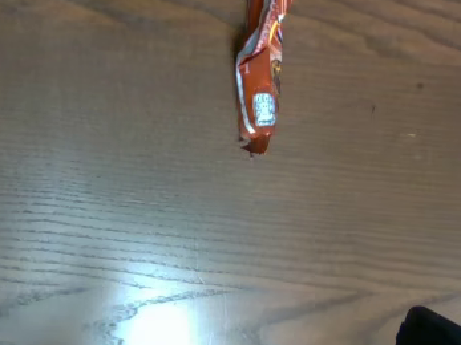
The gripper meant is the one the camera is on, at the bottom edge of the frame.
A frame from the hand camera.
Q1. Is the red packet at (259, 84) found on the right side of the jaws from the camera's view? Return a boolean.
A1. true

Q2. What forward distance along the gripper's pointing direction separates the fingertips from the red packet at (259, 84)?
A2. Roughly 18.2 centimeters ahead of the tips.

